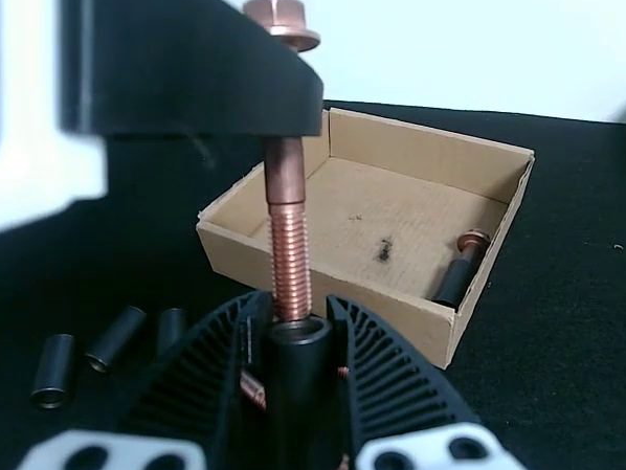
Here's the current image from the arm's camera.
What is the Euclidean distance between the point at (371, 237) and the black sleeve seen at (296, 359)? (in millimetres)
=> 202 mm
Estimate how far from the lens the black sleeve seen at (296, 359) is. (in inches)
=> 4.5 in
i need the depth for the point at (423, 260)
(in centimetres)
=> 28.9 cm
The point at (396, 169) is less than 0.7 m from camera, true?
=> Yes
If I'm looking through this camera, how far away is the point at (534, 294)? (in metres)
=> 0.270 m
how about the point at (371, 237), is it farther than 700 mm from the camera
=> No
